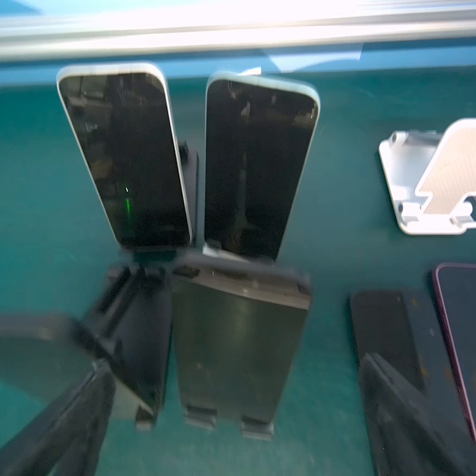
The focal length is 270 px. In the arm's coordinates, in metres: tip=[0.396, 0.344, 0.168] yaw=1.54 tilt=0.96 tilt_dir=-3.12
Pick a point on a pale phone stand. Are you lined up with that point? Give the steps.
Pale phone stand: at (439, 169)
Where the gripper would land if lowered straight down: (237, 372)
Gap right in the image ≈ 0.176 m
Gap up in the image ≈ 0.143 m
Image right, in the arm's axes = (cos(yaw), sin(yaw)) = (cos(1.54), sin(1.54)) = (0.031, 1.000)
Image up, in the arm's axes = (-sin(yaw), cos(yaw)) = (-1.000, 0.031)
Move = gap right · image right + gap up · image up = 0.176 · (0.031, 1.000) + 0.143 · (-1.000, 0.031) = (-0.138, 0.180) m
Target = tip + move = (0.396, 0.344) + (-0.138, 0.180) = (0.258, 0.524) m
Distance to move = √((-0.138)² + 0.180²) = 0.227 m
Lined up (within 0.02 m)? 0.227 ≥ 0.02, so no
